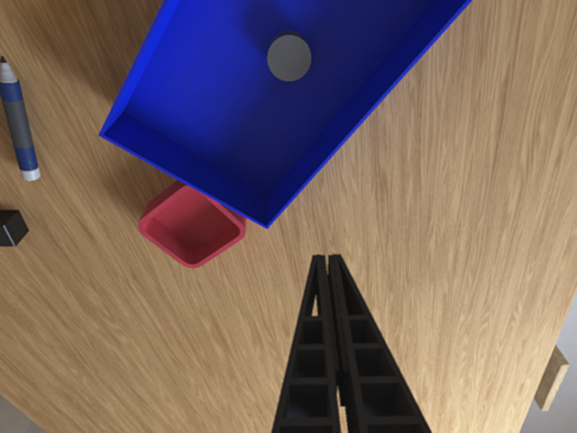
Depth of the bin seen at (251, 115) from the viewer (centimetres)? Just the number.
41

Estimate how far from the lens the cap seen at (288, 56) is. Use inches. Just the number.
14

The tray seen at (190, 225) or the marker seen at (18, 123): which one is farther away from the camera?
tray

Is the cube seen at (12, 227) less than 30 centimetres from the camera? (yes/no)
No

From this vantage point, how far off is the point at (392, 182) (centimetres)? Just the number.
47

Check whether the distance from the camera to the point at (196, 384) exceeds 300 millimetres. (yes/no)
Yes

